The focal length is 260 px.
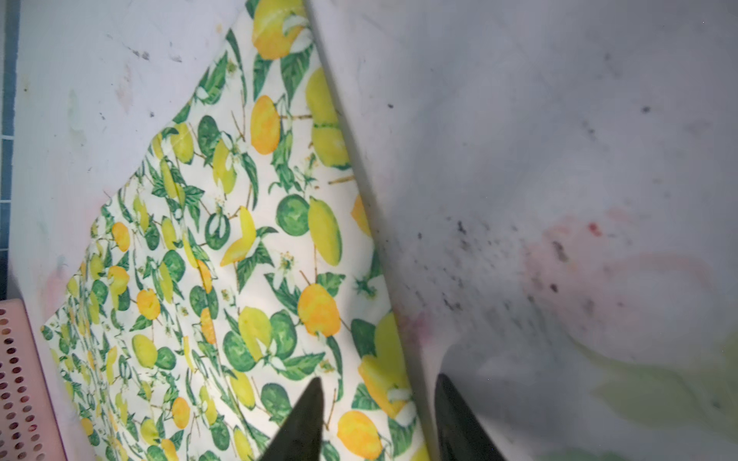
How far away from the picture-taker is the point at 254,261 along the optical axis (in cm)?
13.0

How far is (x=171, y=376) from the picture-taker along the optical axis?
0.633 feet

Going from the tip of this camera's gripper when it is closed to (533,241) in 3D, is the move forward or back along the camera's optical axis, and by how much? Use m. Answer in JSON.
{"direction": "back", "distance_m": 0.017}

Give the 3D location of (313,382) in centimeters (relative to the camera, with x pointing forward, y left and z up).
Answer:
(9.0, 2.1, -4.6)

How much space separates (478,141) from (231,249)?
12.6cm

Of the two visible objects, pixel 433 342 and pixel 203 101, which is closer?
pixel 433 342

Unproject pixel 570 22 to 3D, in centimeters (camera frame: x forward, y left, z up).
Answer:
(6.7, -5.0, 5.3)

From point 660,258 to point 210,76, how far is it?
18.8cm

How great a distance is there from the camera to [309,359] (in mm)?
120

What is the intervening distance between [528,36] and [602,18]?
0.052 feet

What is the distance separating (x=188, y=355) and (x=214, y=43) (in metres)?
0.179

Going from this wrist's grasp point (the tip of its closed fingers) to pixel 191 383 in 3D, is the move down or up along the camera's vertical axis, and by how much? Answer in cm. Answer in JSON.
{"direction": "down", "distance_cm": 4.3}

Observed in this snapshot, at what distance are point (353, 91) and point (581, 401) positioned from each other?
12.1 centimetres

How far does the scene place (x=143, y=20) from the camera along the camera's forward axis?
15.8 centimetres

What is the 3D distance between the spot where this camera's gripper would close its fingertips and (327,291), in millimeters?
39

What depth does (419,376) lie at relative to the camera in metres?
0.100

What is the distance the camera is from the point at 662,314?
0.066 m

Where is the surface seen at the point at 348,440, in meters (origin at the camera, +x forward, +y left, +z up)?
(0.113, 0.012, -0.081)

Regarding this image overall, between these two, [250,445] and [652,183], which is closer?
[652,183]

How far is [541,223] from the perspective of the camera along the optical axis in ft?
0.248

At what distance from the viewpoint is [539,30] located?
0.231ft

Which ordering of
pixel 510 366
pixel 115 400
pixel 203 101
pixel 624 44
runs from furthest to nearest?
1. pixel 115 400
2. pixel 203 101
3. pixel 510 366
4. pixel 624 44

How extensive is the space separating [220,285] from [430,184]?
128 millimetres

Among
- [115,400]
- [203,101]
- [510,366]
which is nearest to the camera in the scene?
[510,366]

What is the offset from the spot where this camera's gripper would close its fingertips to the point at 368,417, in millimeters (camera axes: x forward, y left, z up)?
(13, 2, -18)

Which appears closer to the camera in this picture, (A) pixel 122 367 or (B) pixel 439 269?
(B) pixel 439 269

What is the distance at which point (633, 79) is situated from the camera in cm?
6.3
